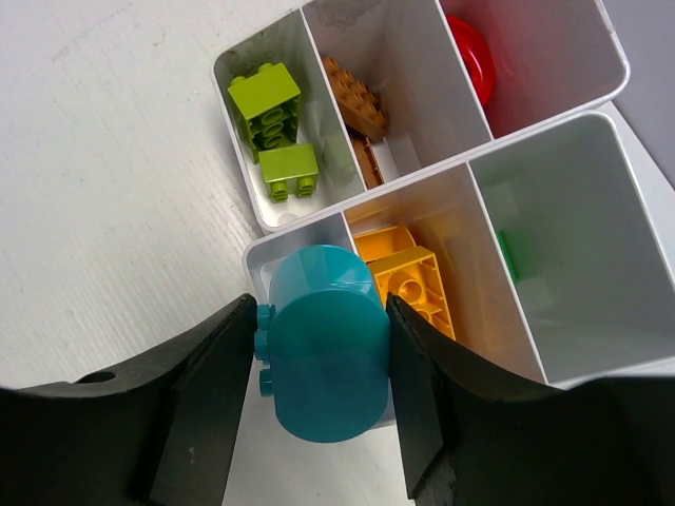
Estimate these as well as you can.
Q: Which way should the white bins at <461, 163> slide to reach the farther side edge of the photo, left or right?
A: left
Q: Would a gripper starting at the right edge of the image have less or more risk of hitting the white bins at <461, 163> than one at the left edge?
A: more
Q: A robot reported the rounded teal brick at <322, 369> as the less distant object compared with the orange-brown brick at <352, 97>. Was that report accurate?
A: yes
